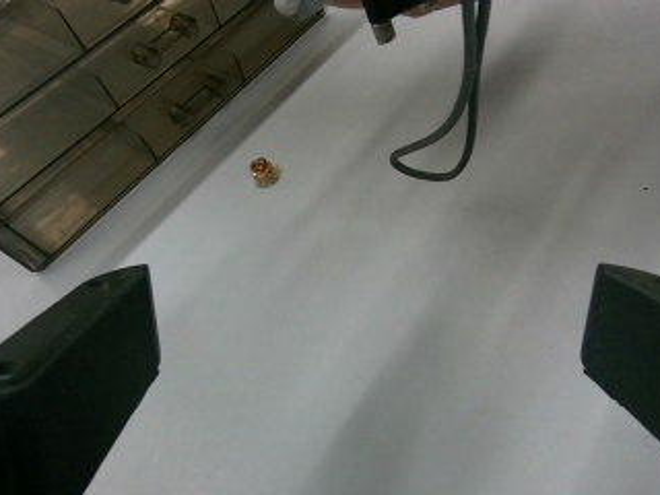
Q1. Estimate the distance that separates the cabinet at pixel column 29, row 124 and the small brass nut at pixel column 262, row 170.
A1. 10.1 centimeters

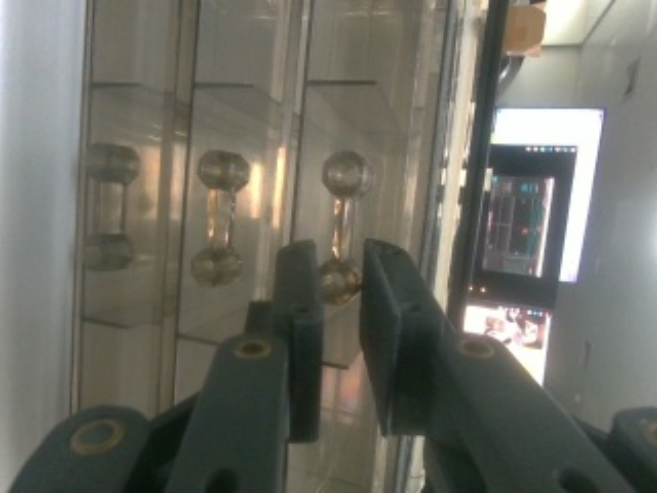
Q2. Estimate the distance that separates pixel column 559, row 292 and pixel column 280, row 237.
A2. 162.5 centimeters

